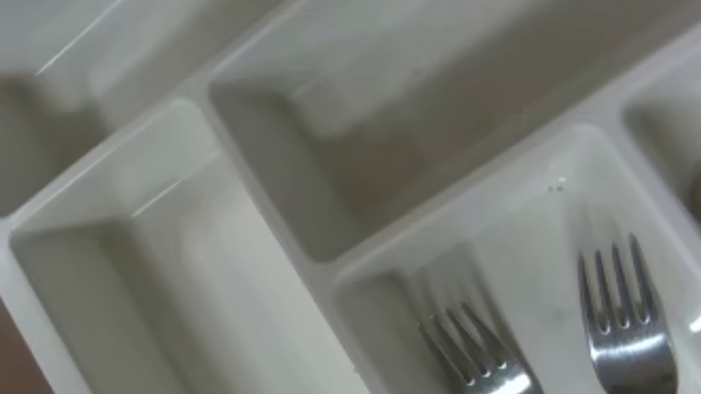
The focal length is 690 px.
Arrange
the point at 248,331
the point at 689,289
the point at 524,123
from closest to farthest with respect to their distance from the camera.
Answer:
the point at 689,289 < the point at 524,123 < the point at 248,331

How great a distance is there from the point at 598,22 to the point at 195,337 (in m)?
0.199

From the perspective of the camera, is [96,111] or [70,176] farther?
[96,111]

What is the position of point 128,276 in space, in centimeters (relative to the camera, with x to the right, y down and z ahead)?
(-10.0, 3.5, 29.6)

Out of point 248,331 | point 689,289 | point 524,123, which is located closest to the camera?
point 689,289

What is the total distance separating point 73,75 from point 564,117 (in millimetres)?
210

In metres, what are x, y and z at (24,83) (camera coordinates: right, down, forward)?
(-0.148, -0.052, 0.301)

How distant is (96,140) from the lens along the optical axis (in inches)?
11.90

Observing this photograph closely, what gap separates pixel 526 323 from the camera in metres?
0.262

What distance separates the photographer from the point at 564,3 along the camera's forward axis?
0.262 meters

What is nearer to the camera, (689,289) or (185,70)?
(689,289)

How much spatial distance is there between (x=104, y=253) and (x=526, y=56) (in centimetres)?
19.0

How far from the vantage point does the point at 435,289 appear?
268 millimetres

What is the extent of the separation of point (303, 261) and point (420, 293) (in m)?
0.058

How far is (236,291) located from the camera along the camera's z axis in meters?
0.287

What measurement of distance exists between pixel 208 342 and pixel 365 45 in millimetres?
139

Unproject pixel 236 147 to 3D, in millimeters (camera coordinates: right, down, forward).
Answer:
(-40, -17, 238)

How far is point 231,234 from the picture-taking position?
0.944 feet

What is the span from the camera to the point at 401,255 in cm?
25.1

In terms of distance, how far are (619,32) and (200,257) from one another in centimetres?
18.1

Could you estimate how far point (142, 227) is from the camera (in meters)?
0.296

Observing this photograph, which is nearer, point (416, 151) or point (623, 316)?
point (623, 316)

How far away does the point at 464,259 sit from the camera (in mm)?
266
